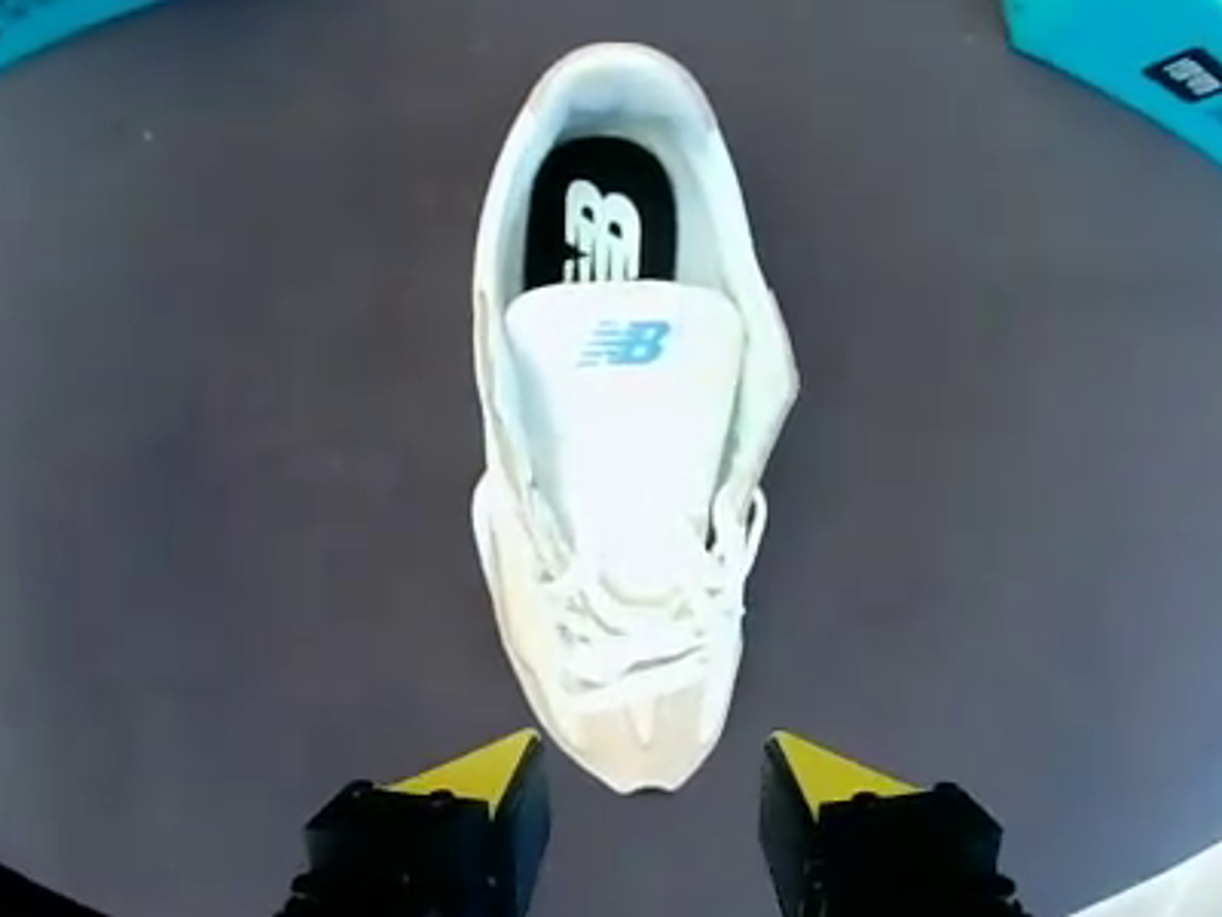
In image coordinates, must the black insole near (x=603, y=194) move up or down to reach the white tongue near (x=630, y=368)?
Down.
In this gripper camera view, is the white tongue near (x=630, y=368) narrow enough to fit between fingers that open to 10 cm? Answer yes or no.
Yes.
